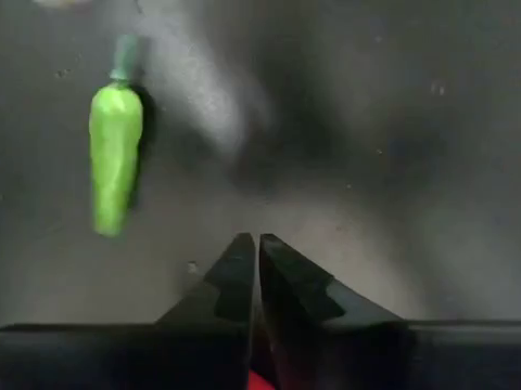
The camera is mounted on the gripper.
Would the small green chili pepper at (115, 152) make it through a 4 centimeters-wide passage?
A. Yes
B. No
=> A
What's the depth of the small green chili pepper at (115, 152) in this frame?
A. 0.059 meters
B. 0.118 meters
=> B
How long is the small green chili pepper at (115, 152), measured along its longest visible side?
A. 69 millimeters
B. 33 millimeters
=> A
